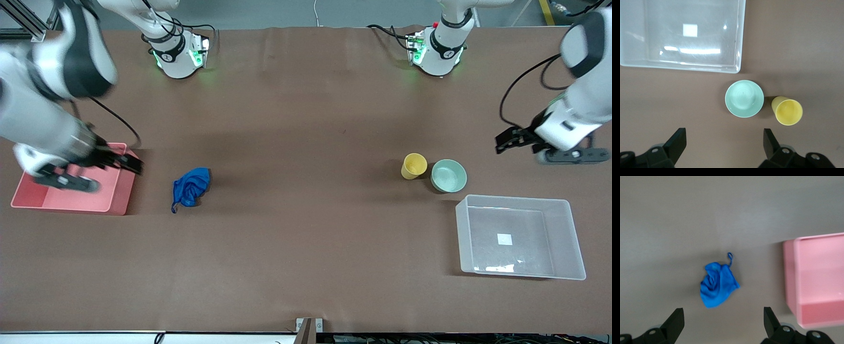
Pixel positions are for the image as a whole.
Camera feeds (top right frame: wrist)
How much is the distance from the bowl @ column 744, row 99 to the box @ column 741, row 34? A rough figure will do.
0.21 m
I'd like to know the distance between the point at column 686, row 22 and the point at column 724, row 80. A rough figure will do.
0.22 m
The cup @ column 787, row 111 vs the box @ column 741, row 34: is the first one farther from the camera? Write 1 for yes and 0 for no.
1
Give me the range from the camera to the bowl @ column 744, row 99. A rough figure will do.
0.46 m
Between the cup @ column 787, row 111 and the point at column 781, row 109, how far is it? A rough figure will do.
0.03 m
